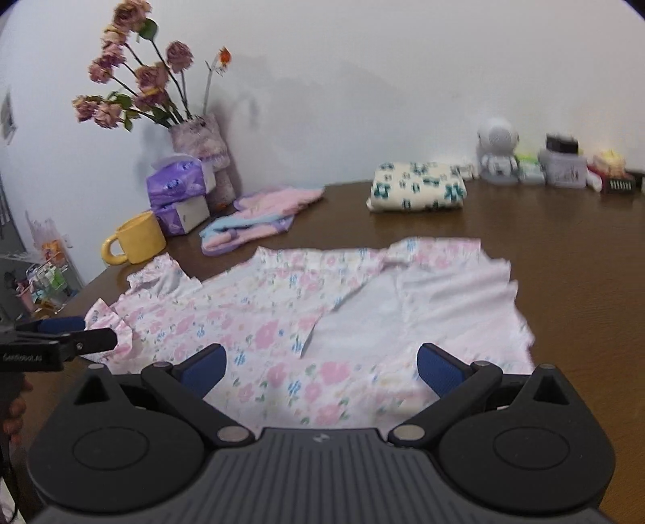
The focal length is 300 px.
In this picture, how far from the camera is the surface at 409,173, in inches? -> 18.3 inches.
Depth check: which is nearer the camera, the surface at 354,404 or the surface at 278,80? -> The surface at 354,404.
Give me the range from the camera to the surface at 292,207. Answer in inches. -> 21.0 inches.
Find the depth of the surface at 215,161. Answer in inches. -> 25.5 inches.
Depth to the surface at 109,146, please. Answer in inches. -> 32.5 inches.
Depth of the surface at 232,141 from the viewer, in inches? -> 27.9 inches.
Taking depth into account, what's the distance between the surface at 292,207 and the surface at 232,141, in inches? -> 13.3 inches.
